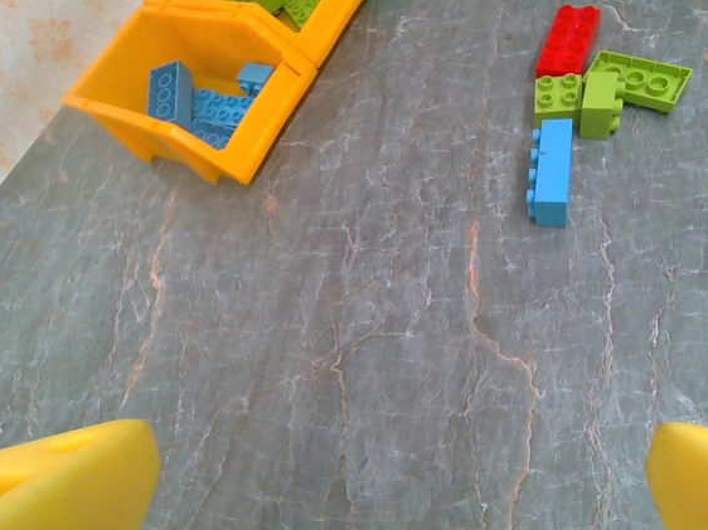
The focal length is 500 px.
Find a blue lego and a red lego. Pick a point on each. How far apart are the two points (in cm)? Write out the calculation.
Blue lego: pixel (169, 79), depth: about 43.3 cm
Red lego: pixel (567, 48), depth: about 36.3 cm
Gap across the image: about 32.6 cm
Depth gap = 43.3 - 36.3 = 7.0 cm
Total distance = sqrt(gap across the image^2 + depth gap^2) = sqrt(32.6^2 + 7.0^2) = 33.3 cm
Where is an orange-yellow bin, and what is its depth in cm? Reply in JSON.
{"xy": [214, 42], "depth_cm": 43.4}
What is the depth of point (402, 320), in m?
0.327
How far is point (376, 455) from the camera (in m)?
0.294
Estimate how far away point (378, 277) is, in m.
0.346
